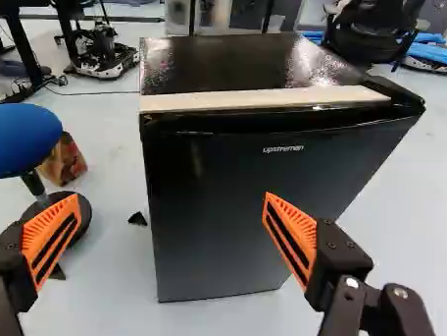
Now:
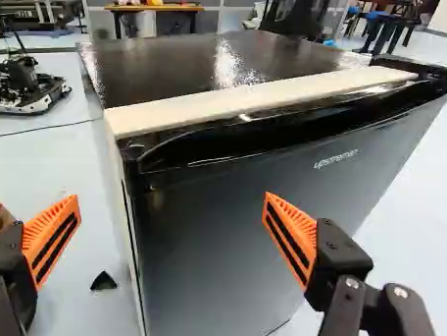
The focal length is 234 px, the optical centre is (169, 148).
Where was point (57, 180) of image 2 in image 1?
[117, 137]
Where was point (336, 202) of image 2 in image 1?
[297, 184]
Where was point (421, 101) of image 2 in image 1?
[374, 120]
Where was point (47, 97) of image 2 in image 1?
[120, 66]
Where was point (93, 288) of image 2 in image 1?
[130, 221]
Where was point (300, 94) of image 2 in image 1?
[262, 102]
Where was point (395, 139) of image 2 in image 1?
[349, 145]
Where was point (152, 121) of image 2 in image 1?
[161, 106]
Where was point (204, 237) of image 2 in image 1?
[186, 178]
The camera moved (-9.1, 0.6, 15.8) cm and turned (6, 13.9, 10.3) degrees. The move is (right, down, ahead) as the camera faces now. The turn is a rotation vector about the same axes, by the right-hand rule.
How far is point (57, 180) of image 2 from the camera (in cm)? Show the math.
In image 1: (117, 137)
Lens distortion: small
Corrected for the turn = (117, 137) rotated by (-6, -13.9, -10.3) degrees = (54, 177)
Shift in x = 54 − 57 = -3 px, too small to triangulate
Estimated depth ≈ 125.8 cm
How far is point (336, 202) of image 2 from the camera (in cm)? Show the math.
In image 1: (297, 184)
Lens distortion: small
Corrected for the turn = (297, 184) rotated by (-6, -13.9, -10.3) degrees = (238, 188)
Shift in x = 238 − 336 = -98 px
Pixels from centre = 238 − 169 = 69 px
Depth = (focal length × move right − pixels from centre × move ahead) ÷ shift = (234 × (-9.1) − 69 × 15.8) ÷ (-98) = (-2129.4 − 1090.2) ÷ (-98) = -3219.6 ÷ (-98) = 32.9 cm
